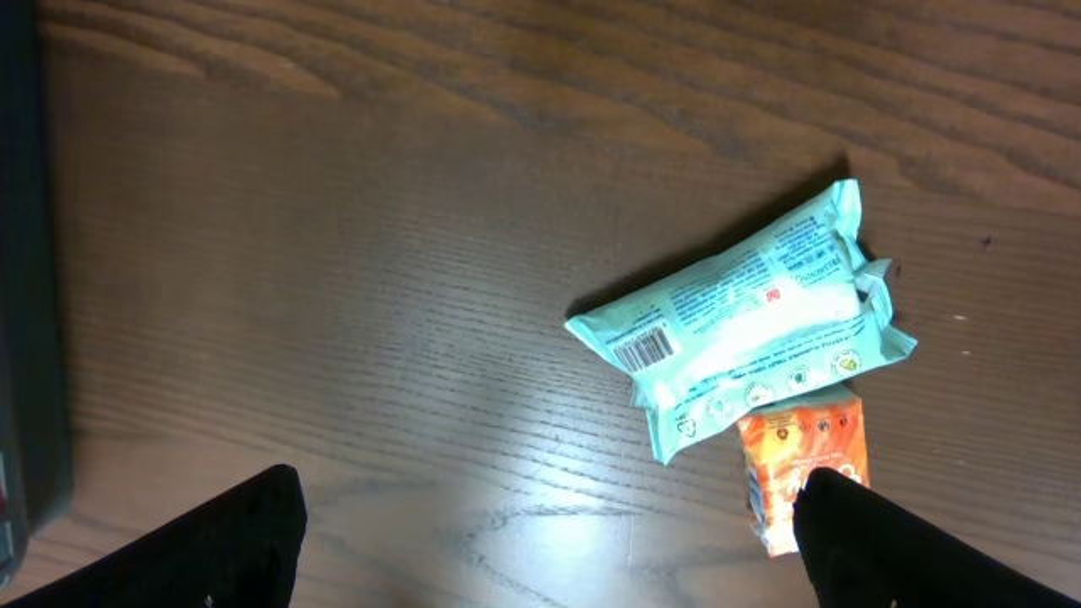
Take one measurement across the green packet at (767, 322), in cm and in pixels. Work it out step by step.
Real span ≈ 12.1 cm
Edges: (634, 391), (888, 261)
Span in pixels = √((888 - 634)² + (391 - 261)²) = 285 px
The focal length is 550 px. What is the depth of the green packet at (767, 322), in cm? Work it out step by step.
Distance = focal length × real span / span in pixels = 550 × 12.1 / 285 = 23.4 cm
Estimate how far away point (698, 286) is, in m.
0.23
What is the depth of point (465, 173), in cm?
24.2
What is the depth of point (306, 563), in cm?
30.5
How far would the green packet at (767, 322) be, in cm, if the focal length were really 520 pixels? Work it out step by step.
Distance = focal length × real span / span in pixels = 520 × 12.1 / 285 = 22.1 cm
